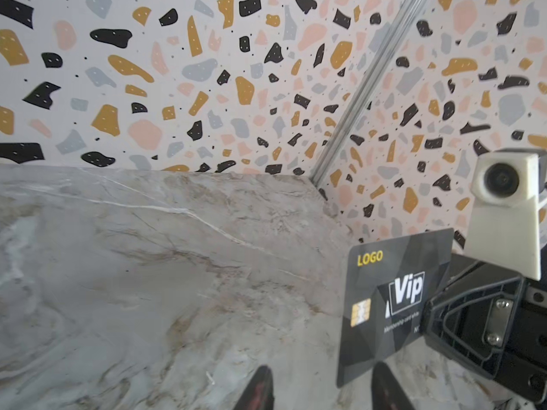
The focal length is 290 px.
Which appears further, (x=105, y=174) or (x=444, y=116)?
(x=444, y=116)

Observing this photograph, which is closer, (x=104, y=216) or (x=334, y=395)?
(x=334, y=395)

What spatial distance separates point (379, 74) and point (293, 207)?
1.329 feet

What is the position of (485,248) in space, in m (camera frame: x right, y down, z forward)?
(0.161, 0.031, 0.196)

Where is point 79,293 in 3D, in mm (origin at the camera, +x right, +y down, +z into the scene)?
(-229, 102, 396)

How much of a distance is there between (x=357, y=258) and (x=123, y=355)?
0.351 meters

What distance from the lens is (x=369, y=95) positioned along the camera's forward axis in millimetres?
784

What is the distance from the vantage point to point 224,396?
363 millimetres

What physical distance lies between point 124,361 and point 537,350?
39.5 centimetres

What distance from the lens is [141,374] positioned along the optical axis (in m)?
0.352

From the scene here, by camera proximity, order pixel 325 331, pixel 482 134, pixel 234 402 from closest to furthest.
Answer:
pixel 234 402 → pixel 325 331 → pixel 482 134

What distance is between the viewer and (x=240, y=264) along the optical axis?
52.9 cm

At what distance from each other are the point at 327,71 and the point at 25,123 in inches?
22.14

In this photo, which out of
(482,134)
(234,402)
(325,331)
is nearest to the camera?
(234,402)

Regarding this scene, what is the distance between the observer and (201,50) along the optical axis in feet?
1.794

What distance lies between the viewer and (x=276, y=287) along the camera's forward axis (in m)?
0.520

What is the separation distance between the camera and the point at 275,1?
0.548m

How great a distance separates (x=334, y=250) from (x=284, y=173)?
0.292 m

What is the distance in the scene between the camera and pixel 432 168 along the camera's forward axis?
670mm

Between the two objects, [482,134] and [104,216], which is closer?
[104,216]

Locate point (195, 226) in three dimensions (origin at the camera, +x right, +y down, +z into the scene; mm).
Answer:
(-134, 39, 553)

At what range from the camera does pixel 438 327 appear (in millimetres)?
143

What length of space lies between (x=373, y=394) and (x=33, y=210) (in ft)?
1.690
